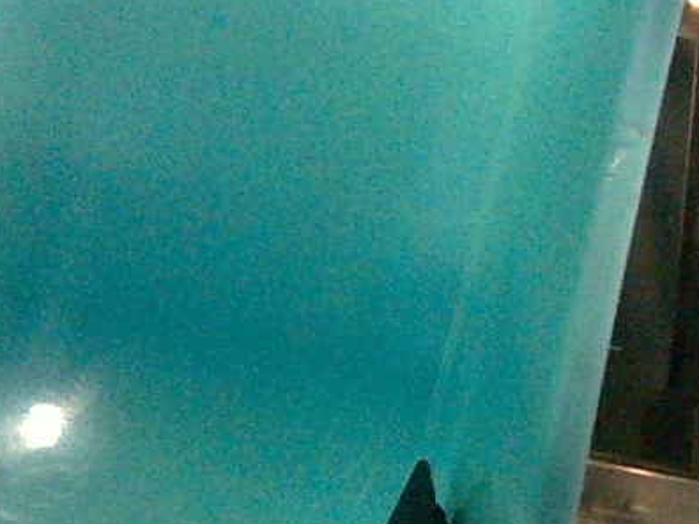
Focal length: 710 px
The nearer to the camera, of pixel (x=345, y=523) and the wall at (x=549, y=416), is the wall at (x=549, y=416).
As far as I can tell, pixel (x=406, y=222) is 161 millimeters from the camera.
A string stretched from the wall at (x=549, y=416) to pixel (x=197, y=344) would measure 106 millimeters.
Pixel (x=43, y=411) lies at roughly 161 millimeters from the camera.
Pixel (x=211, y=78) sits 172 millimeters from the camera.
Pixel (x=345, y=523) and pixel (x=48, y=372) are 76 millimeters apart.
From pixel (x=269, y=508) to pixel (x=43, y=411) it is 56 millimeters.
From the lens, pixel (x=269, y=508) is about 151 millimeters away.
